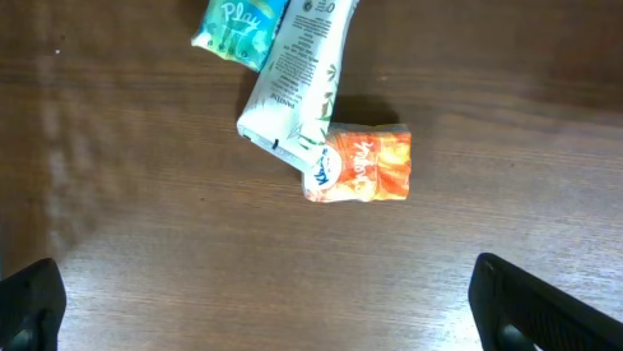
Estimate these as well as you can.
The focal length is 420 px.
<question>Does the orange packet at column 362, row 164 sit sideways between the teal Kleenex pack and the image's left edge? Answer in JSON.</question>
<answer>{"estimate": "no"}</answer>
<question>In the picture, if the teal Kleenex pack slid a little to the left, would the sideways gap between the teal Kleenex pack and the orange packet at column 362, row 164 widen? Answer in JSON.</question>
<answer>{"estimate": "yes"}</answer>
